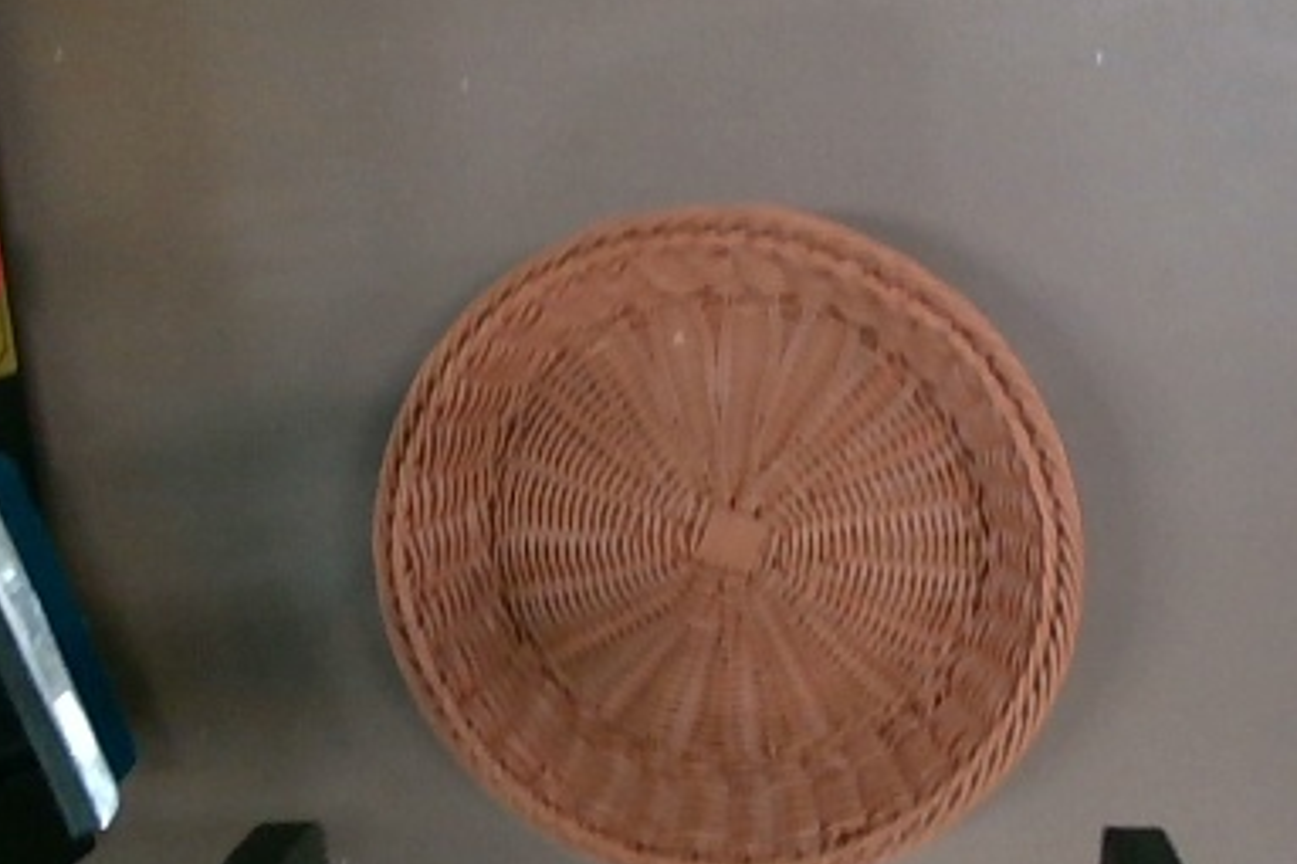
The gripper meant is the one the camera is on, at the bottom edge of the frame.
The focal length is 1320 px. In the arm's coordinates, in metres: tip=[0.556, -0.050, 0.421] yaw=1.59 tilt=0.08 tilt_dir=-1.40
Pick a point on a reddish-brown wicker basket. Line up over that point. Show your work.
Reddish-brown wicker basket: pixel (733, 540)
Going straight down, the gripper lands at: (863, 380)
Error right in the picture ≈ -0.056 m
Error up in the picture ≈ -0.071 m
Picture right, in the arm's axes = (cos(yaw), sin(yaw)) = (cos(1.59), sin(1.59)) = (-0.019, 1.000)
Picture up, in the arm's axes = (-sin(yaw), cos(yaw)) = (-1.000, -0.019)
Move = error right × picture right + error up × picture up = -0.056 × (-0.019, 1.000) + (-0.071) × (-1.000, -0.019) = (0.072, -0.055) m
Target = tip + move = (0.556, -0.050) + (0.072, -0.055) = (0.628, -0.105) m
Distance to move = √(0.072² + (-0.055)²) = 0.091 m
Lined up to begin with (within 0.02 m)? 0.091 ≥ 0.02, so no
